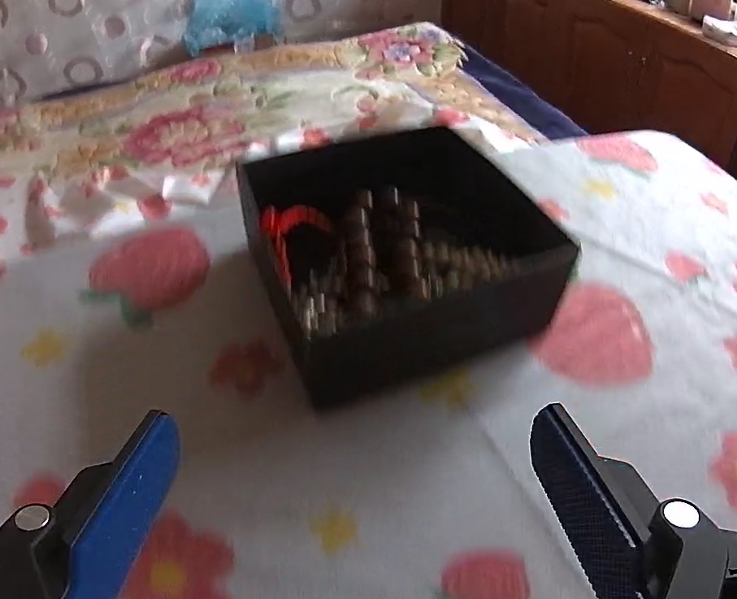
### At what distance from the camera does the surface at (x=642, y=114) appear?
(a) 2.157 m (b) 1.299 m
(b) 1.299 m

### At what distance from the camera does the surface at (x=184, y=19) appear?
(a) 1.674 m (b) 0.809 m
(a) 1.674 m

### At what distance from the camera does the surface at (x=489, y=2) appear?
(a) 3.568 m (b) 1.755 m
(b) 1.755 m

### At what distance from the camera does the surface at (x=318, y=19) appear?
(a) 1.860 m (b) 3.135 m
(a) 1.860 m

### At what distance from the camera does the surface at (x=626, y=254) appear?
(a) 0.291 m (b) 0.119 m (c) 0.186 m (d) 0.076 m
(a) 0.291 m

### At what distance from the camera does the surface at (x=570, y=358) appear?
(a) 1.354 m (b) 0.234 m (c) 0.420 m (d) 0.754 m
(b) 0.234 m

